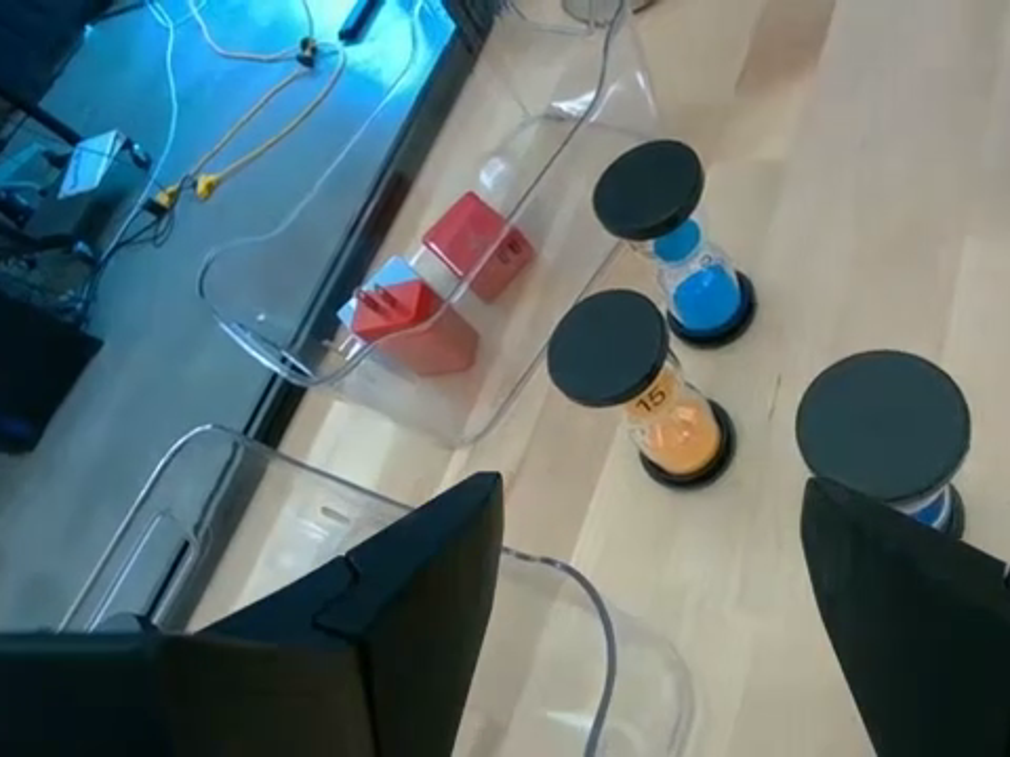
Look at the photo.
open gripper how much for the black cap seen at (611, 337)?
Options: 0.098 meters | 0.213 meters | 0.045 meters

0.045 meters

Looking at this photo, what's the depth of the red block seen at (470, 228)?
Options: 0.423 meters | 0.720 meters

0.423 meters

